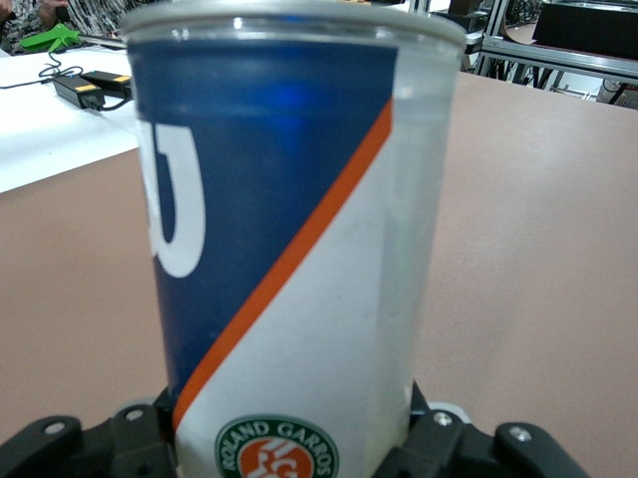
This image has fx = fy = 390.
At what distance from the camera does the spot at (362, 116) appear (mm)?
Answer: Roughly 71 mm from the viewpoint.
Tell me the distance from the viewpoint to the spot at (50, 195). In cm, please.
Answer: Its depth is about 44.7 cm.
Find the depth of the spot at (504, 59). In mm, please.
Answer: Somewhere near 1467 mm.
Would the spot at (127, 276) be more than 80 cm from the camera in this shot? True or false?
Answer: false
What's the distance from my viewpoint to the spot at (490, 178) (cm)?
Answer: Depth: 53.7 cm.
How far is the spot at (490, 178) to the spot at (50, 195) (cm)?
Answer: Best guess: 56.1 cm.
